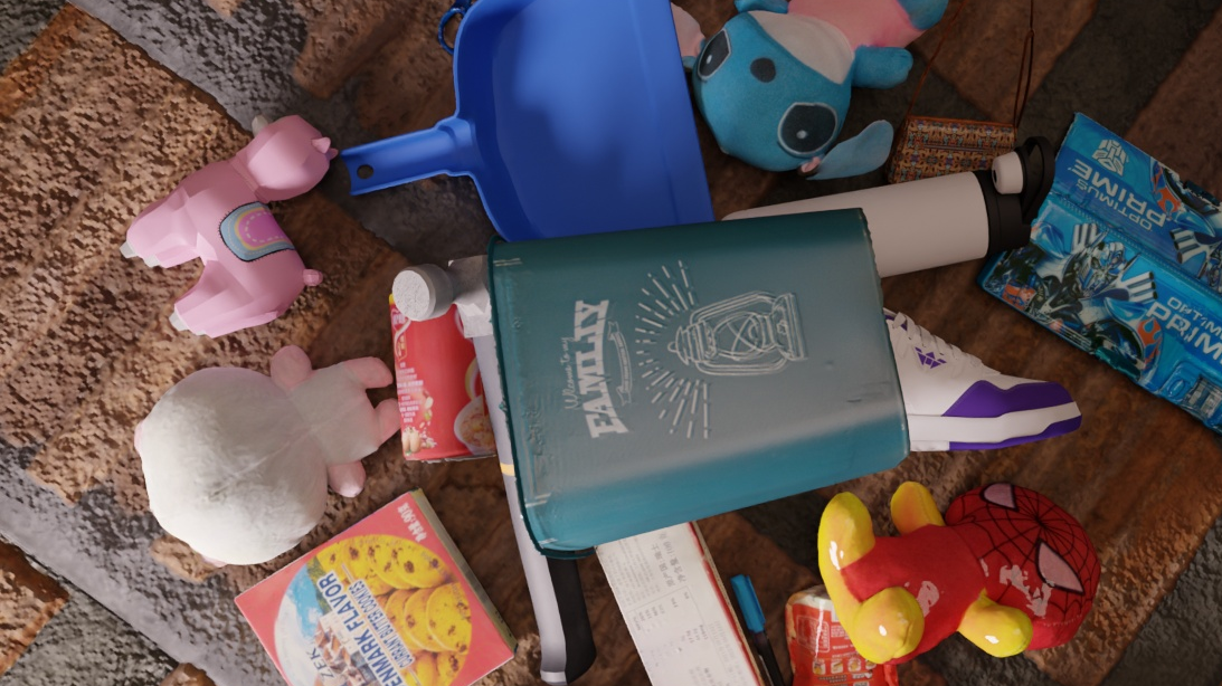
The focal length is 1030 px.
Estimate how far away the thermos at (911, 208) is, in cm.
73.8
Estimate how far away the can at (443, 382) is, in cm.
73.6
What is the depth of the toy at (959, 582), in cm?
73.8
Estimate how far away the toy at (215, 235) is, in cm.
72.7
